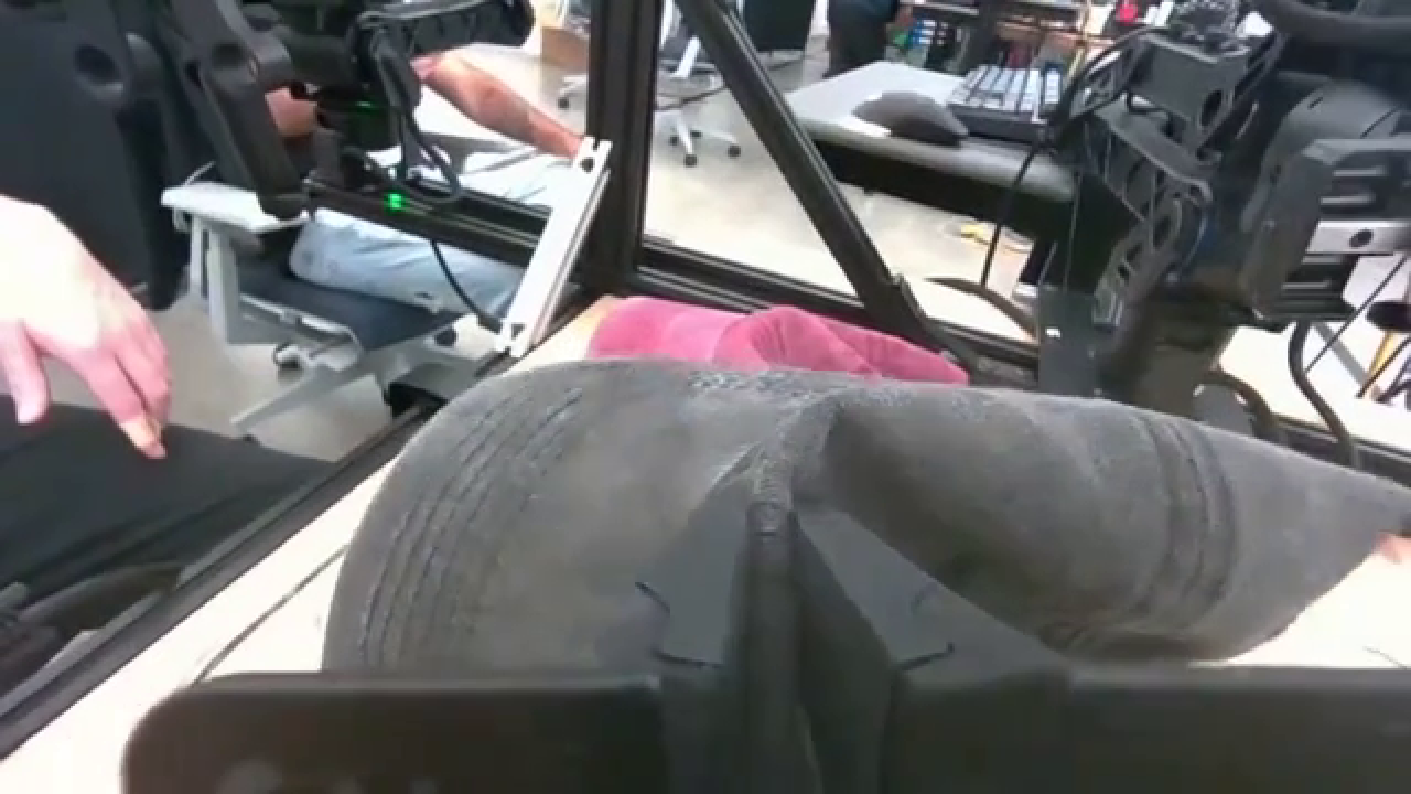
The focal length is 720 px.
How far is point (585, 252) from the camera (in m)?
0.494
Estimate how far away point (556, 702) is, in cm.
3.4
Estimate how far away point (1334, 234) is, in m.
0.218
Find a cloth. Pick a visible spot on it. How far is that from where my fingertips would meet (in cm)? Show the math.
Where the fingertips would meet: at (769, 523), depth ≈ 10.9 cm
Cloth: at (653, 329), depth ≈ 40.1 cm
Forward = object depth - fingertip depth = 40.1 - 10.9 = 29.2 cm
Right of the fingertips ≈ -3.6 cm
Down from the fingertips ≈ -5.9 cm
Straight-line distance = √(forward² + right² + down²) = √(29.2² + (-3.6)² + (-5.9)²) = 30.0 cm
